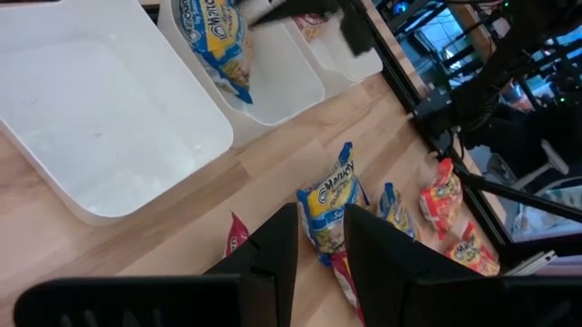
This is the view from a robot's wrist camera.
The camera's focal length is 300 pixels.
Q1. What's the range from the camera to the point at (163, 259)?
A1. 0.28 m or so.

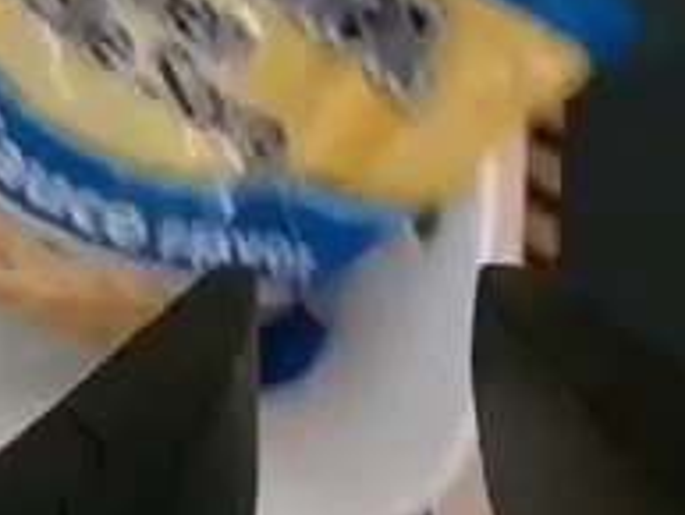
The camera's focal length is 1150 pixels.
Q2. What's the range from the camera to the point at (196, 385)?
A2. 0.08 m or so.

